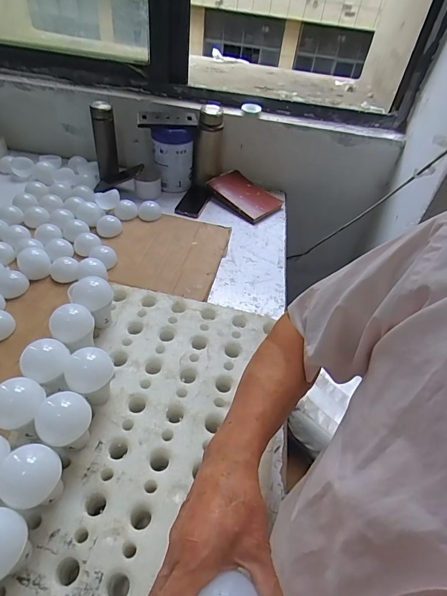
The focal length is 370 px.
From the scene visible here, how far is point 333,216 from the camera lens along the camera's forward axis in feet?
4.148

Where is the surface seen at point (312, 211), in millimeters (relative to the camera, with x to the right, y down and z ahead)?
(309, -303, 1262)

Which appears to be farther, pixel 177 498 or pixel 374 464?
pixel 177 498

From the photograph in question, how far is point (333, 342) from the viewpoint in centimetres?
36.7

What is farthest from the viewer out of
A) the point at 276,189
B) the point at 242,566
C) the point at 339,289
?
the point at 276,189

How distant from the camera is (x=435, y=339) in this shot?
241 millimetres

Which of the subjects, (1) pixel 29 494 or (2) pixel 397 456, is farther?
(1) pixel 29 494

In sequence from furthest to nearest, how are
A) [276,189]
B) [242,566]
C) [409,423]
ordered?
[276,189] → [242,566] → [409,423]

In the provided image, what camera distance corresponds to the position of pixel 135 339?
2.152ft

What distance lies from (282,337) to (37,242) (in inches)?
28.24

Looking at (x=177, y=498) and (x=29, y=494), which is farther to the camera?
(x=177, y=498)

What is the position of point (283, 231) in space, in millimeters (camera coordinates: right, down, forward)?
(176, -196, 1065)

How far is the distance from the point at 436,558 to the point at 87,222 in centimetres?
96.1

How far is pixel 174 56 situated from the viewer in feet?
3.442

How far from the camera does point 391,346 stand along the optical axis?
283 mm

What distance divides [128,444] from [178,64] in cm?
104.9

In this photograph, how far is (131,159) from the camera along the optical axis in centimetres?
119.4

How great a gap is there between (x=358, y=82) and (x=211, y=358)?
1.511m

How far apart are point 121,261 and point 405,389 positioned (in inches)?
29.76

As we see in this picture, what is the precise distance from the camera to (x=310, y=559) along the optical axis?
311mm

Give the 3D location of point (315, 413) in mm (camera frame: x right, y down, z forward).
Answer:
(225, 283, 906)

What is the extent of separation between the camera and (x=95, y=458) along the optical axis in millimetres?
508

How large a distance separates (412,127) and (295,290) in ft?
2.287
